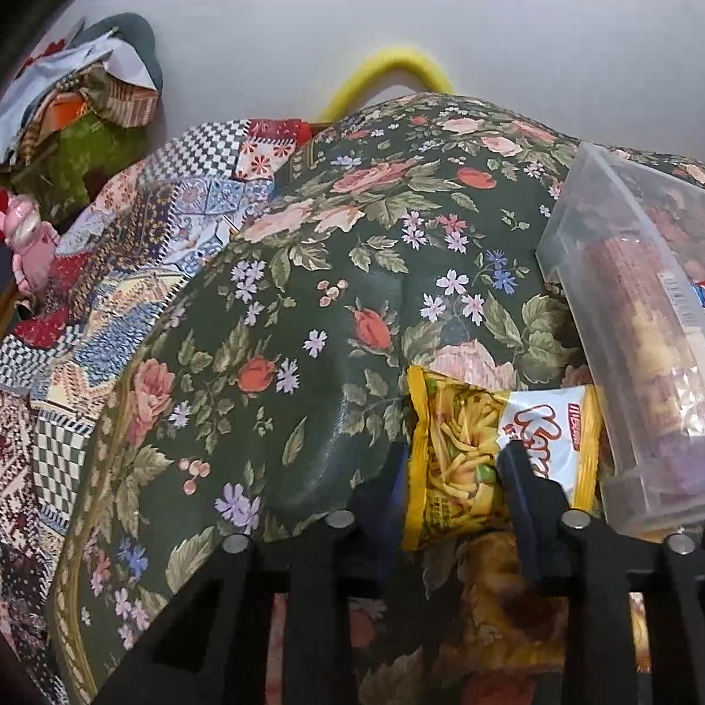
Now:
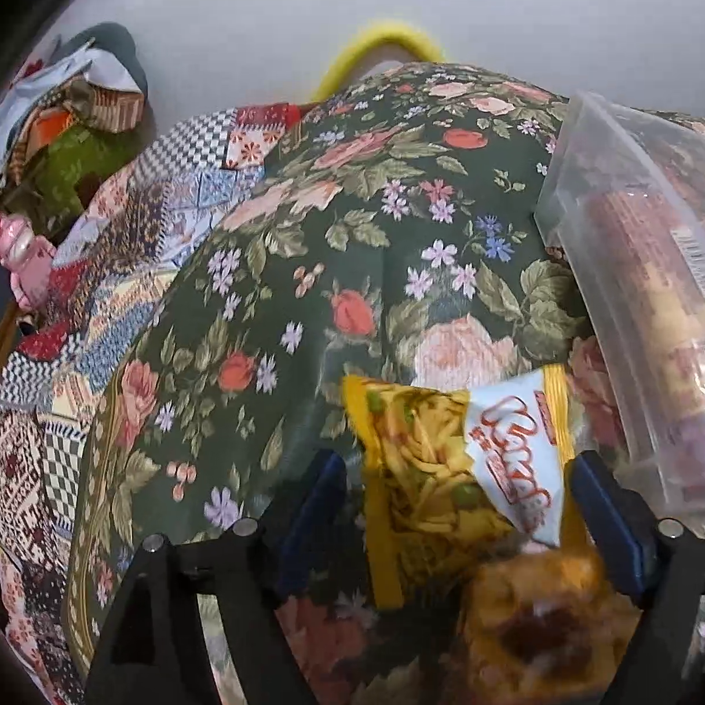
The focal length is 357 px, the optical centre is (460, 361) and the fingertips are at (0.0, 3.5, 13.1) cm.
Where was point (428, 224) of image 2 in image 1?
[443, 253]
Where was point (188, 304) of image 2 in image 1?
[209, 309]
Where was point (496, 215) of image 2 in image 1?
[503, 250]
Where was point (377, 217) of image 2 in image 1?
[397, 245]
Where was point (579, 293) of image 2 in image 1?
[574, 326]
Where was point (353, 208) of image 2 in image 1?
[375, 234]
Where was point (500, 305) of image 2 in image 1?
[503, 333]
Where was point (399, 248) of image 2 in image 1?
[417, 275]
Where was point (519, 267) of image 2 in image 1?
[521, 300]
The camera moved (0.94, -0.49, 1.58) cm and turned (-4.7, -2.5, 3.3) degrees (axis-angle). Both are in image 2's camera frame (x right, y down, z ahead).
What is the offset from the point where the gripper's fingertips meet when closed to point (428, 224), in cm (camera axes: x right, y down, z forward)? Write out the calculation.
Same point in image 1: (443, 253)
Lens distortion: small
Without the rotation = (443, 253) rotated by (4.7, 2.5, -3.3) degrees = (451, 221)
Parallax in x = 451 - 428 = 23 px
Pixels from centre = 451 - 460 = -9 px
Depth = (focal length · move right - pixels from centre · move ahead) / parallax = (357 · 0.94 - (-9) · 1.58) / 23 = (335.58 - (-14.22)) / 23 = 349.8 / 23 = 15.2 cm
Right of the camera ≈ -1.4 cm
Down from the camera ≈ -6.2 cm
Offset = (right, down, depth) - fingertips = (-1.4, -6.2, 15.2) - (0.0, 3.5, 13.1) = (-1.4, -9.7, 2.1) cm
Would closing now pinch that exact spot? no
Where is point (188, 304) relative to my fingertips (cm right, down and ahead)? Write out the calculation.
Same point in image 1: (209, 309)
Lens distortion: too large to triangulate
Depth by eye ≈ 14.7 cm
Right of the camera ≈ -14.4 cm
Down from the camera ≈ -3.0 cm
Offset = (right, down, depth) - fingertips = (-14.4, -3.0, 14.7) - (0.0, 3.5, 13.1) = (-14.4, -6.5, 1.6) cm
Would closing now pinch that exact spot? no
